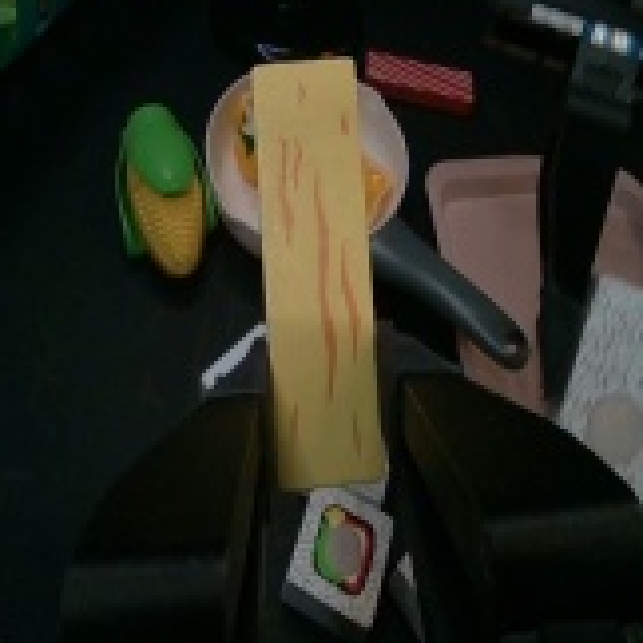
Query: Checking: how far is the yellow egg strip near x=311, y=232 from my camera right now, in inches? No need to be exact. It may not be in the frame, in which case answer "null".
Result: 5 inches
Query: does the point at x=5, y=279 exceed 10 inches in distance from the camera
Result: Yes
